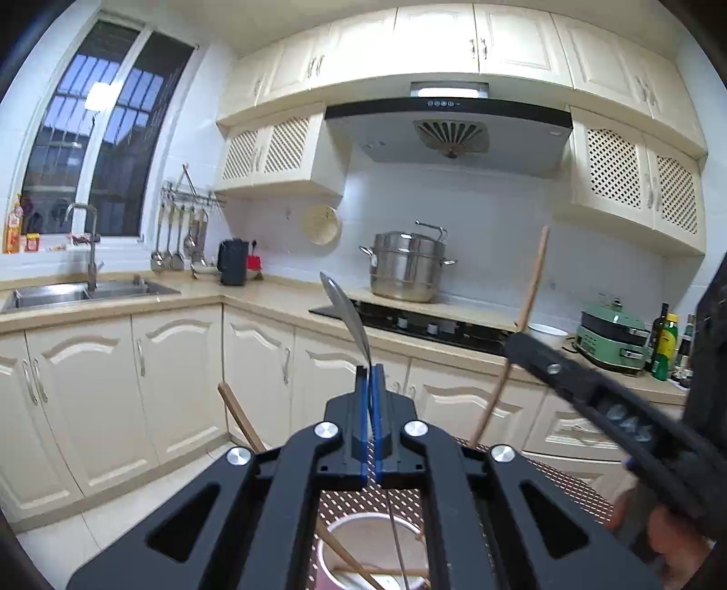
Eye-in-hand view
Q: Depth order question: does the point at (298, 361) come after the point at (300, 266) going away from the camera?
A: No
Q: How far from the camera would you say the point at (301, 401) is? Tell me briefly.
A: About 949 mm.
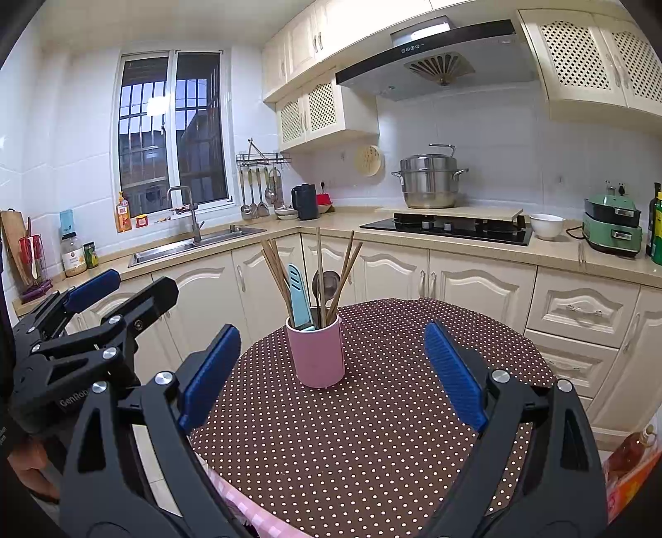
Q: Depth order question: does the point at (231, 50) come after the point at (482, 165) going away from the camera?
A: Yes
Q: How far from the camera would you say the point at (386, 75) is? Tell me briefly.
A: About 1000 mm.
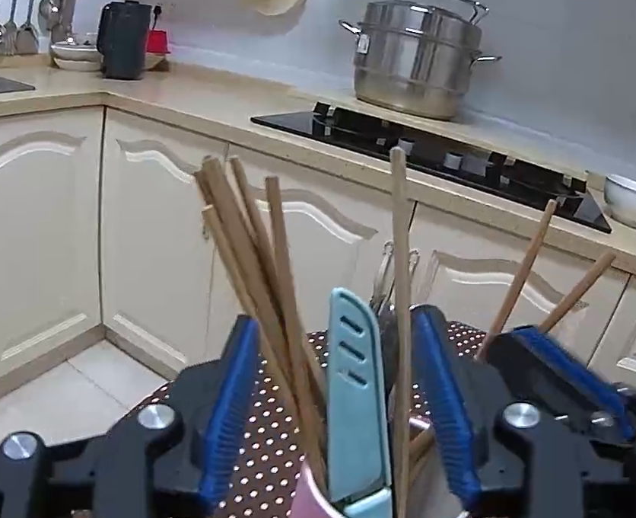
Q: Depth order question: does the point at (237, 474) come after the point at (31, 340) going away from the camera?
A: No
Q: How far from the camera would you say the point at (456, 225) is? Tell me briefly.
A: About 782 mm.
